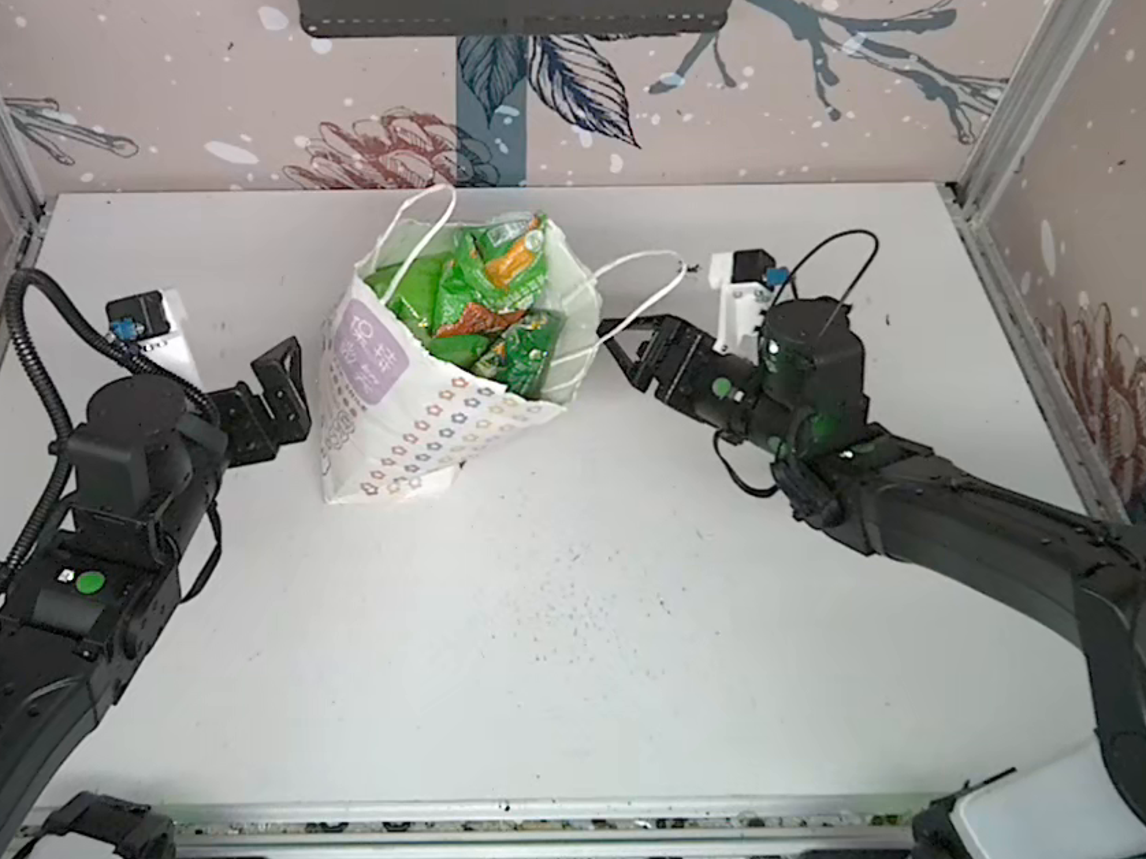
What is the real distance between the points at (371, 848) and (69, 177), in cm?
84.6
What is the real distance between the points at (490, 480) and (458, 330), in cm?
19.3
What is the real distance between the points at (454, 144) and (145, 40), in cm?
37.6
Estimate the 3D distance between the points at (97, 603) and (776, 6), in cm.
89.6
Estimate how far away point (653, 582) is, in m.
0.92
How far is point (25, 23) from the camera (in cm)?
107.9
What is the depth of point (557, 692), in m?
0.85
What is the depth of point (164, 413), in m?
0.58
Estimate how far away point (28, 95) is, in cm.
114.5
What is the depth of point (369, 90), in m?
1.15
